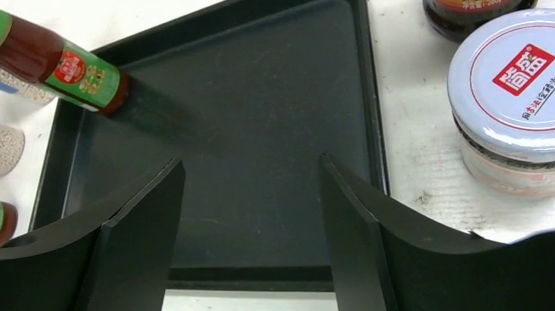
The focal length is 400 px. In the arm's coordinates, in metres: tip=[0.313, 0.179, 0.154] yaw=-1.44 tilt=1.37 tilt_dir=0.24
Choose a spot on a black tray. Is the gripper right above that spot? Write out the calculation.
Black tray: pixel (253, 85)
Where the gripper would land: (359, 225)
Offset right in the picture ≈ -0.074 m
Offset up in the picture ≈ 0.124 m
Picture right, in the arm's axes = (cos(yaw), sin(yaw)) = (cos(-1.44), sin(-1.44)) = (0.130, -0.991)
Picture up, in the arm's axes = (-sin(yaw), cos(yaw)) = (0.991, 0.130)
Move = offset right · picture right + offset up · picture up = -0.074 · (0.130, -0.991) + 0.124 · (0.991, 0.130) = (0.113, 0.089) m
Goal = tip + move = (0.313, 0.179) + (0.113, 0.089) = (0.426, 0.268) m
Length of the move = √(0.113² + 0.089²) = 0.144 m
Lined up (within 0.02 m)? 0.144 ≥ 0.02, so no
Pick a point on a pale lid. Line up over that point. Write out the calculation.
Pale lid: pixel (516, 70)
Where the gripper would land: (359, 225)
Offset right in the picture ≈ 0.097 m
Offset up in the picture ≈ 0.033 m
Picture right, in the arm's axes = (cos(yaw), sin(yaw)) = (cos(-1.44), sin(-1.44)) = (0.130, -0.991)
Picture up, in the arm's axes = (-sin(yaw), cos(yaw)) = (0.991, 0.130)
Move = offset right · picture right + offset up · picture up = 0.097 · (0.130, -0.991) + 0.033 · (0.991, 0.130) = (0.045, -0.092) m
Goal = tip + move = (0.313, 0.179) + (0.045, -0.092) = (0.358, 0.087) m
Length of the move = √(0.045² + (-0.092)²) = 0.102 m
Lined up before the move (within 0.02 m)? 0.102 ≥ 0.02, so no
